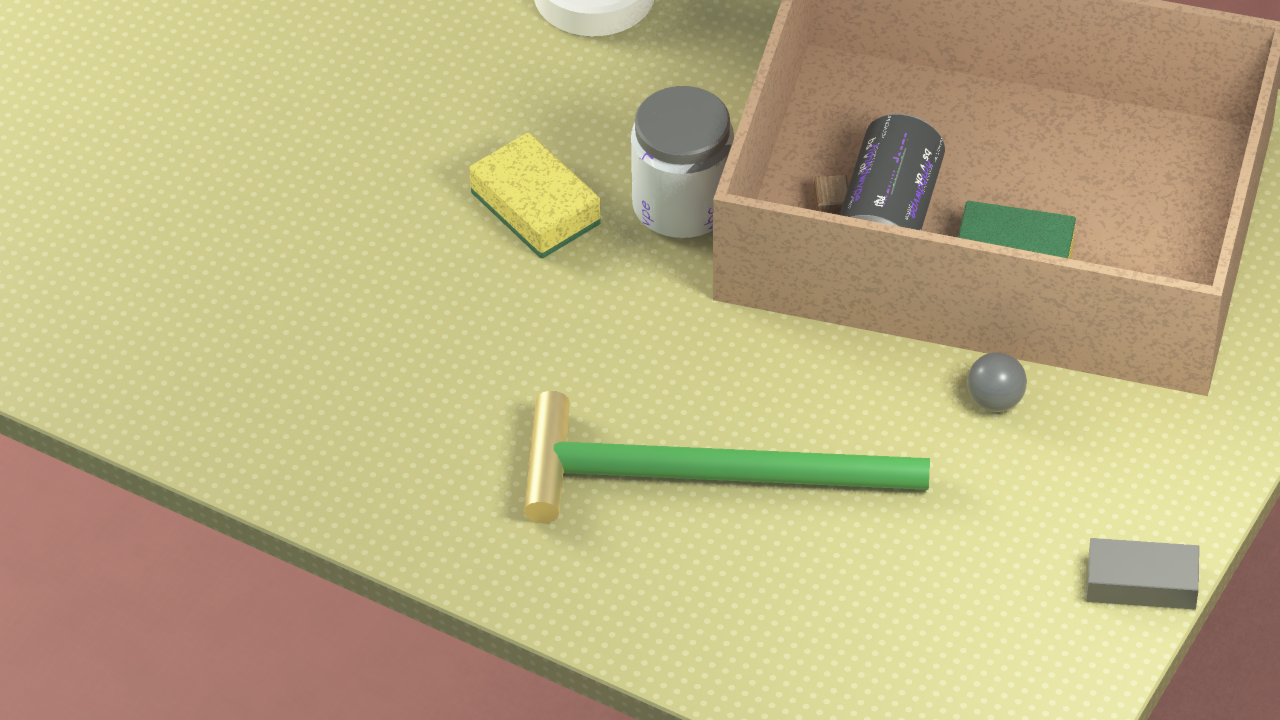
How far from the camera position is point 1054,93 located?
3727 mm

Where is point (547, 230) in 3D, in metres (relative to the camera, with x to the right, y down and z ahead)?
(-0.074, -0.104, 3.598)

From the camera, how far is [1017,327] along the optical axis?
351.7cm

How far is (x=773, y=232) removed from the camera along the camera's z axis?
3.508 m

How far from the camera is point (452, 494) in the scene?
3464 millimetres

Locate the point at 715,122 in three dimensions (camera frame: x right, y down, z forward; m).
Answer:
(0.060, -0.189, 3.573)

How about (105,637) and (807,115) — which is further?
(105,637)

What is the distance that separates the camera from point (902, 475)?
3.444 metres

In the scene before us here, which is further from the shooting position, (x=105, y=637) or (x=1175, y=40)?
(x=105, y=637)

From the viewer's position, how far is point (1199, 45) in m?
3.647

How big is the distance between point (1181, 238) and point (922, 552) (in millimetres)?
385

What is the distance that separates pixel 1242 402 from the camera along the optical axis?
3515mm

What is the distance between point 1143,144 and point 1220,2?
1.424 meters

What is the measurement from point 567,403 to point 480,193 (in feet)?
0.786

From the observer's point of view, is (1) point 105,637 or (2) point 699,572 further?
(1) point 105,637

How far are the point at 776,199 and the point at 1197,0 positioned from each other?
153.9 cm

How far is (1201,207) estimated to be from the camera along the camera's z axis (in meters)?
3.643
